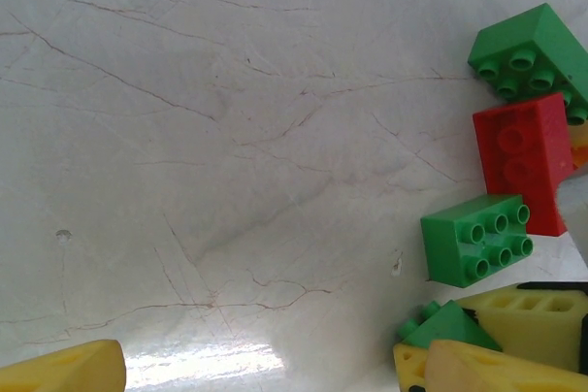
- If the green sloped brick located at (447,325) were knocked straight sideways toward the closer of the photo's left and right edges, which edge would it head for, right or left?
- Right.
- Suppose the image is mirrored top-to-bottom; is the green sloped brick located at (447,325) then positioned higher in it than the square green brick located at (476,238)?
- Yes.
